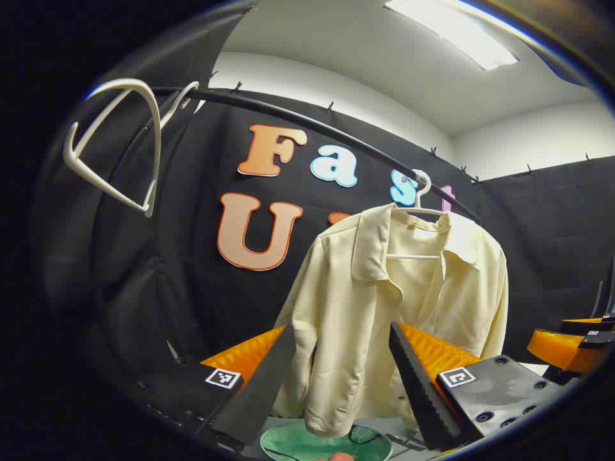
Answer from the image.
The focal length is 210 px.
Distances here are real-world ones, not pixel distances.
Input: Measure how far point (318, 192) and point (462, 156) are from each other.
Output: 192.7 cm
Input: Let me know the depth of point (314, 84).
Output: 121.2 cm
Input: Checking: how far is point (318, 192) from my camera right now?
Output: 82.6 cm
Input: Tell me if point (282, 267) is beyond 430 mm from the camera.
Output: Yep
